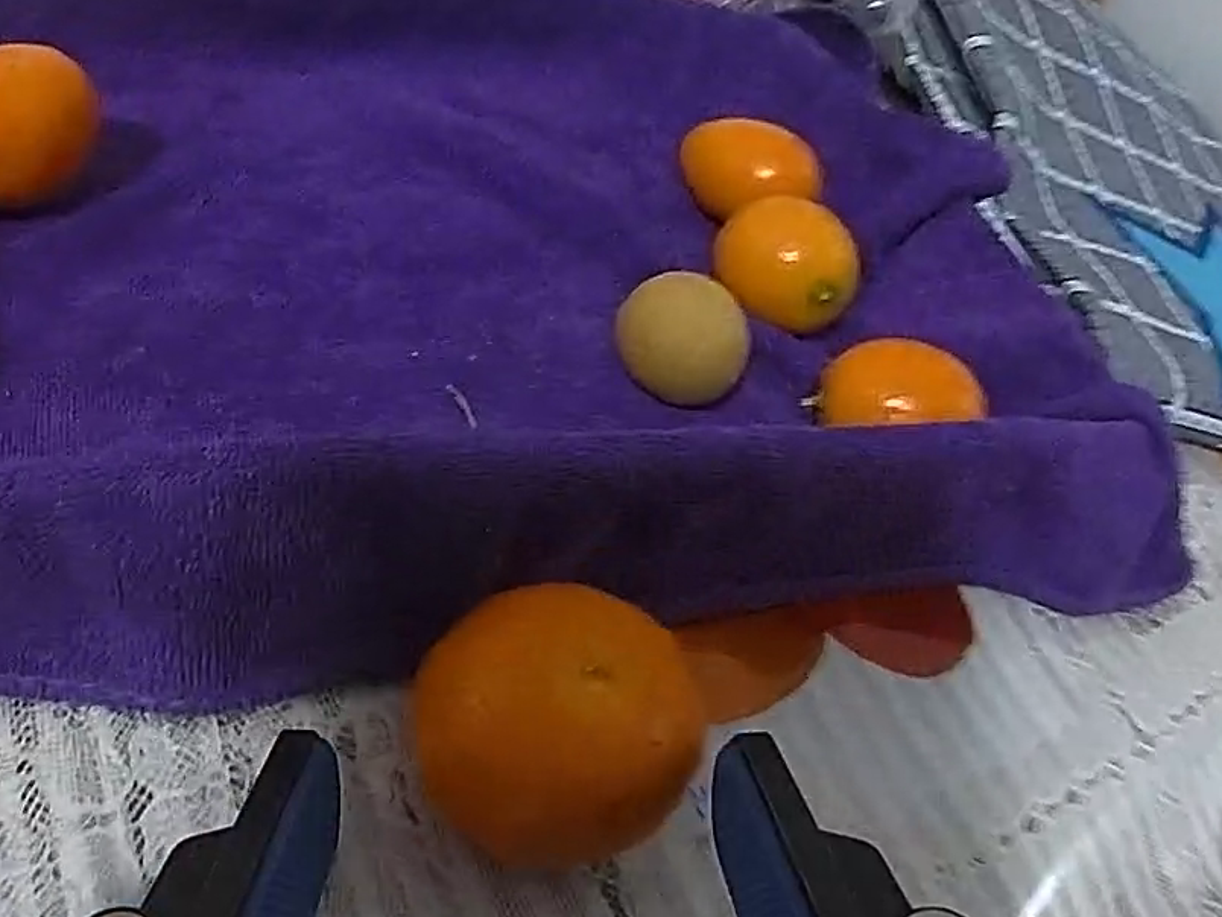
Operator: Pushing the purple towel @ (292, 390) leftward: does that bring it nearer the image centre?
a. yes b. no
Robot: b. no
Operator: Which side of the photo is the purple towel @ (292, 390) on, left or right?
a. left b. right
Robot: a. left
